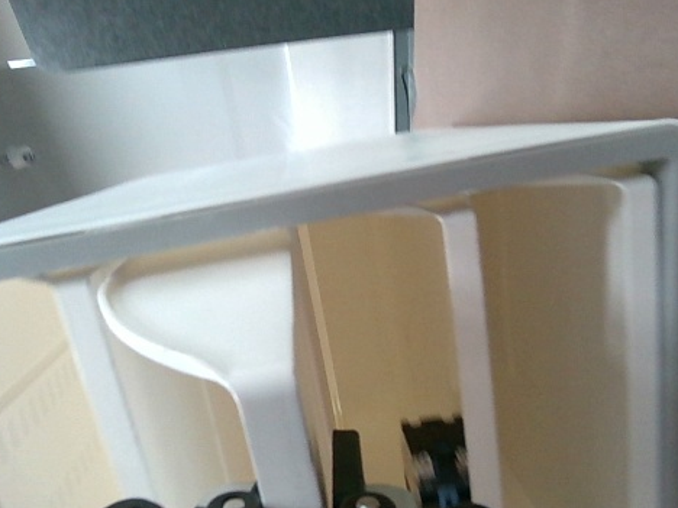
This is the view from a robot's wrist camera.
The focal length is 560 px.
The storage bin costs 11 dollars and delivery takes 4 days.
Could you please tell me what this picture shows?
It shows a close, tilted view of a white unit with open-topped compartments, with black gripper parts at the bottom edge.
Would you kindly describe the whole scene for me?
A pale frame runs across the view, with white dividers and cream-coloured compartments beneath it. A small black object sits in one compartment, and dark gripper parts show along the bottom. Behind the frame are a shiny pale surface, a dark grey panel and a pinkish-beige surface.
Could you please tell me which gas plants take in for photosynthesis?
Carbon dioxide
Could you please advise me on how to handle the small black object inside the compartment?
Grip it gently from above and lift it straight up, keeping clear of the compartment walls.
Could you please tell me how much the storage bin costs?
11 dollars
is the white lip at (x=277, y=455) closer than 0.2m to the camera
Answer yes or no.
yes
